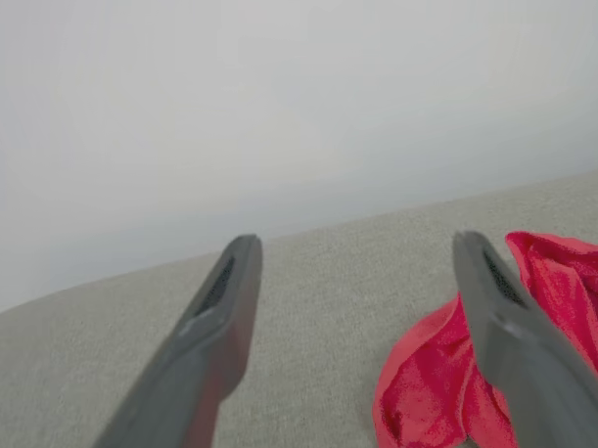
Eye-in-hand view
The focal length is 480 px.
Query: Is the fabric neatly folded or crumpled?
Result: The fabric is crumpled.
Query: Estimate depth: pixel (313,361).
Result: 12.3 inches.
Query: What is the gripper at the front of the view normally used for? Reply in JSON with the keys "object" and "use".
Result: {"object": "gripper", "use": "grasping and holding objects"}
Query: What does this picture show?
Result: A bright red piece of fabric lies on a flat grey surface in front of a pale wall, with two blurry dark gripper fingers in the foreground.
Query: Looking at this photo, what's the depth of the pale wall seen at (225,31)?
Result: 16.0 inches.
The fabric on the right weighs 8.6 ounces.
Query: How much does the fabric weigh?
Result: The fabric weighs 8.6 ounces.
